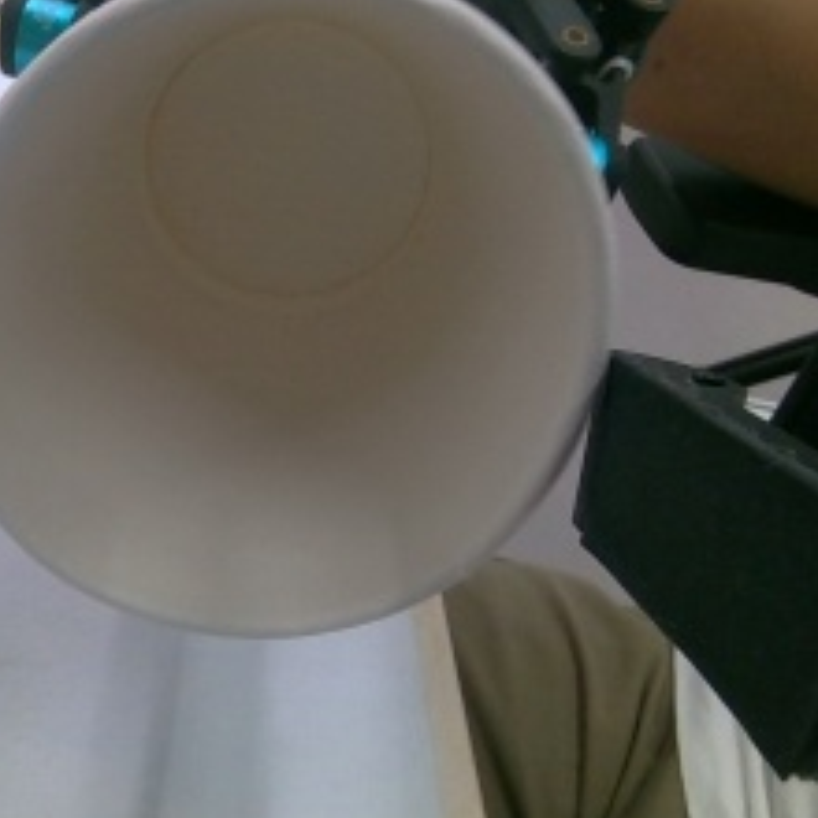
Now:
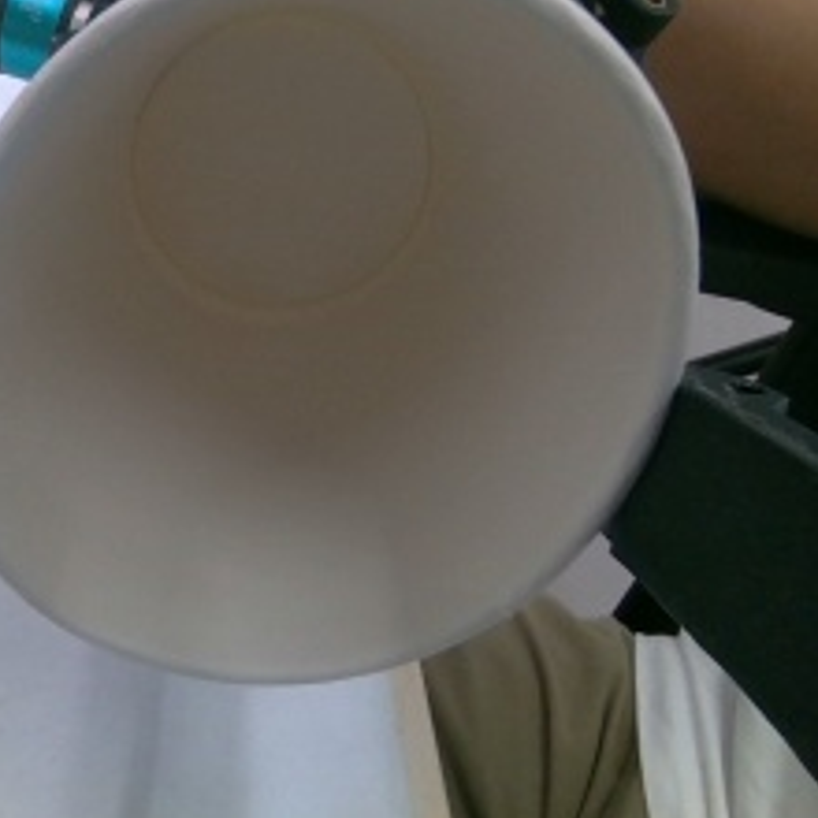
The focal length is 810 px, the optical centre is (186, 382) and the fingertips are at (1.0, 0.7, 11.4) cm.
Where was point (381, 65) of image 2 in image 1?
[385, 62]
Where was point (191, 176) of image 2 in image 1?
[214, 170]
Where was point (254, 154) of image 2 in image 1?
[271, 148]
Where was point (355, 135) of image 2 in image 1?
[364, 128]
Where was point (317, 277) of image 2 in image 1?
[333, 260]
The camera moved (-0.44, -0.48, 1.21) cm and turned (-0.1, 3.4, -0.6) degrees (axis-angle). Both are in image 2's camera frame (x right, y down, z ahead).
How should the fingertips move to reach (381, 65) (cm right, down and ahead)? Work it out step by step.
Same point in image 1: (385, 62)
Lens distortion: small
With the camera's turn undone = (385, 62) rotated by (0.1, -3.4, 0.6) degrees = (338, 66)
Parallax in x = 338 - 381 = -43 px
Pixels from centre = 338 - 186 = 152 px
Depth = (focal length * move right - pixels from centre * move ahead) / parallax = (810 * (-0.44) - 152 * 1.21) / (-43) = (-356.4 - 183.92) / (-43) = -540.32 / (-43) = 12.6 cm
Right of the camera = (x - centre x) * depth / focal length = (381 - 186) * 12.6 / 810 = 3.0 cm
Down from the camera = (y - centre y) * depth / focal length = (65 - 382) * 12.6 / 810 = -4.9 cm
From the fingertips = (right, down, depth) - fingertips = (3.0, -4.9, 12.6) - (1.0, 0.7, 11.4) = (2.0, -5.6, 1.2) cm
If I closed now, would that point be between the fingertips? no
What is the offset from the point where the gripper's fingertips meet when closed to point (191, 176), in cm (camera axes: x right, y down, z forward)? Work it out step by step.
Same point in image 1: (214, 170)
Lens distortion: small
With the camera's turn undone = (214, 170) rotated by (0.1, -3.4, 0.6) degrees = (168, 169)
Parallax in x = 168 - 191 = -23 px
Pixels from centre = 168 - 186 = -18 px
Depth = (focal length * move right - pixels from centre * move ahead) / parallax = (810 * (-0.44) - (-18) * 1.21) / (-23) = (-356.4 - (-21.78)) / (-23) = -334.62 / (-23) = 14.5 cm
Right of the camera = (x - centre x) * depth / focal length = (191 - 186) * 14.5 / 810 = 0.1 cm
Down from the camera = (y - centre y) * depth / focal length = (176 - 382) * 14.5 / 810 = -3.7 cm
From the fingertips = (right, down, depth) - fingertips = (0.1, -3.7, 14.5) - (1.0, 0.7, 11.4) = (-0.9, -4.4, 3.1) cm
If I closed now, would that point be between the fingertips? no
